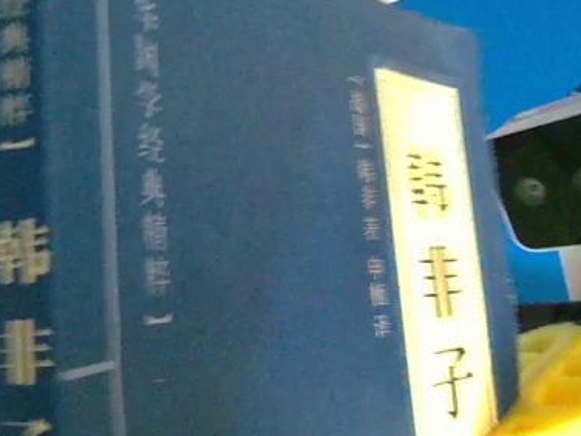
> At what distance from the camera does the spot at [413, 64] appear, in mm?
139 mm
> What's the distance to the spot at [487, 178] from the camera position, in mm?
158 mm
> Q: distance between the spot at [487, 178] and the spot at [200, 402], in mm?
108 mm
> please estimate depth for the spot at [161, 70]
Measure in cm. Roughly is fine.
8 cm
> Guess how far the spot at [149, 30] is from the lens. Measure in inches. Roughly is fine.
3 in
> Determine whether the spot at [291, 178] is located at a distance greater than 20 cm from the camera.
no
